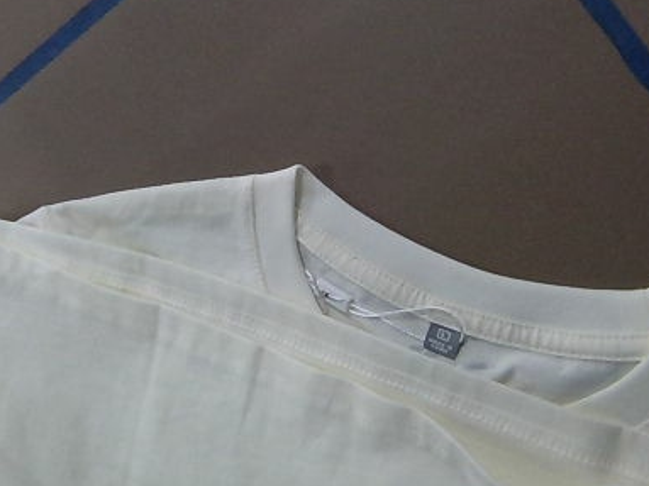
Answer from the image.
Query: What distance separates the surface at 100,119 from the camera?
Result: About 14.6 inches
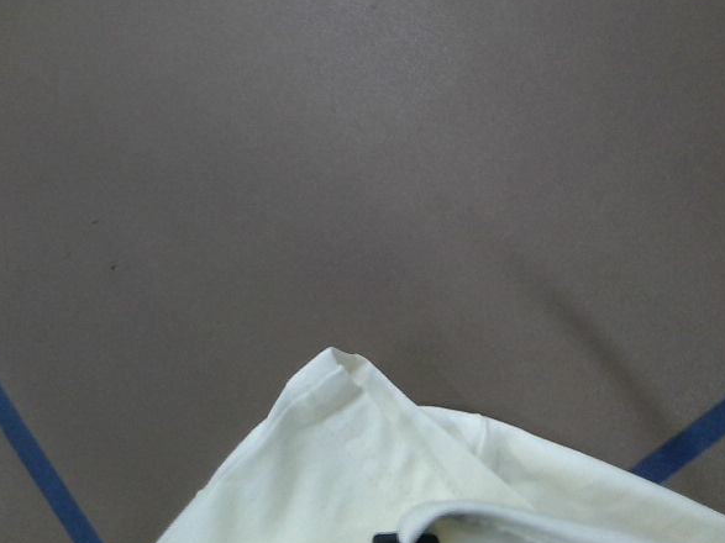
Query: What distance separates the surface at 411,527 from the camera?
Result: About 6.7 inches
